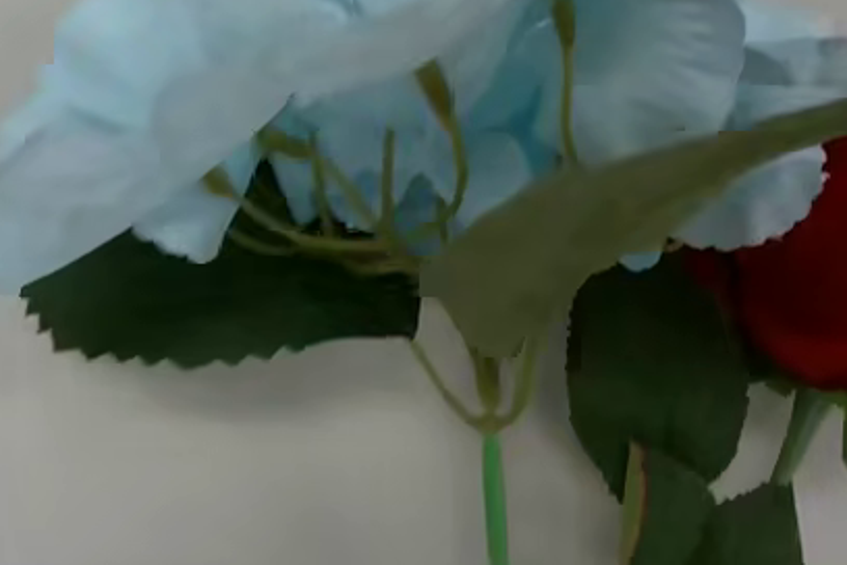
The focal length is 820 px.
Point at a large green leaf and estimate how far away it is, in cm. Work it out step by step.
Pixel: (659, 356)
Endpoints: (569, 389), (745, 358)
Apparent span = √((745 - 569)² + (389 - 358)²) = 179 px
Physical span ≈ 4.3 cm
Depth = focal length · physical span / apparent span = 820 · 4.3 / 179 = 19.7 cm
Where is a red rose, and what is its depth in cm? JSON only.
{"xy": [845, 291], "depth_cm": 17.0}
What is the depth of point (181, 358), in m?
0.143
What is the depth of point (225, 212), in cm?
12.1
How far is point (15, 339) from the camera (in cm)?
18.4
